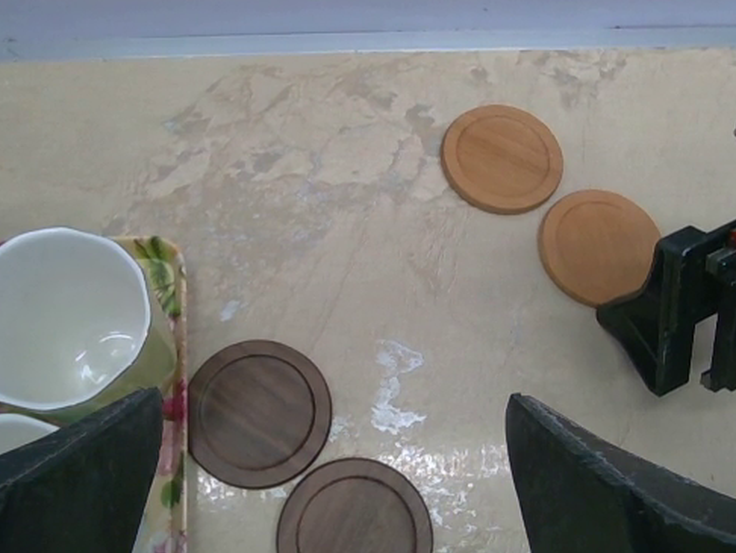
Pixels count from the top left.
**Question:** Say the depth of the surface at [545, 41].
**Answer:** 0.495 m

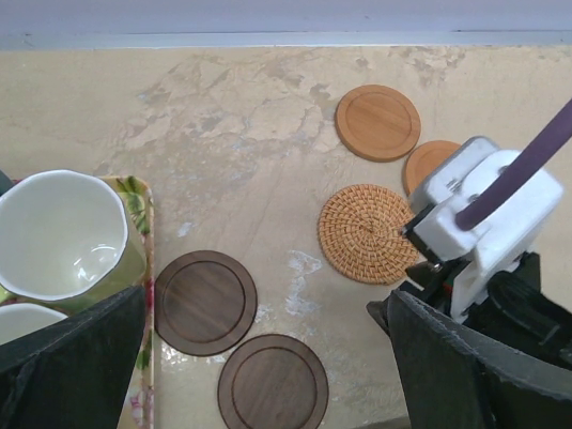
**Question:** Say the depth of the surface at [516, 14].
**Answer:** 0.502 m

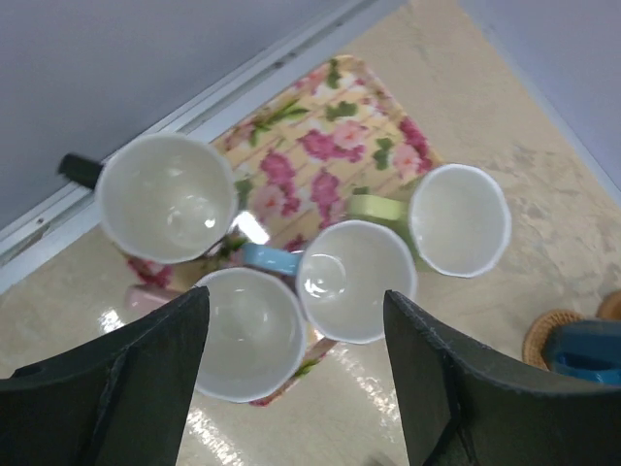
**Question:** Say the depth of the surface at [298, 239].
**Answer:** 0.360 m

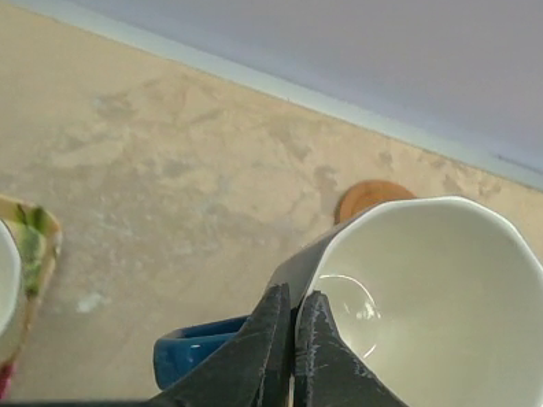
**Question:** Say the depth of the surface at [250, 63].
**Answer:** 0.488 m

